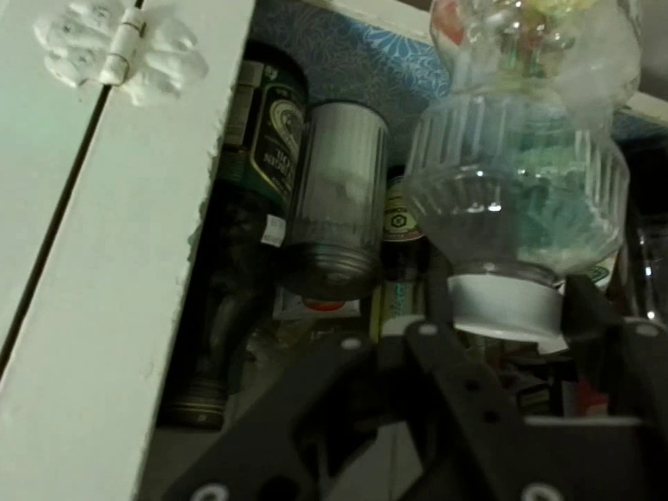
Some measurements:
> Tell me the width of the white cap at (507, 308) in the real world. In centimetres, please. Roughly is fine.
2
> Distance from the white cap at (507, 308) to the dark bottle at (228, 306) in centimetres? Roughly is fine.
18
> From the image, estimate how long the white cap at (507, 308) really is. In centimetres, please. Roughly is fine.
3
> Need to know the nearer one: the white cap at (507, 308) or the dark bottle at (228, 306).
white cap
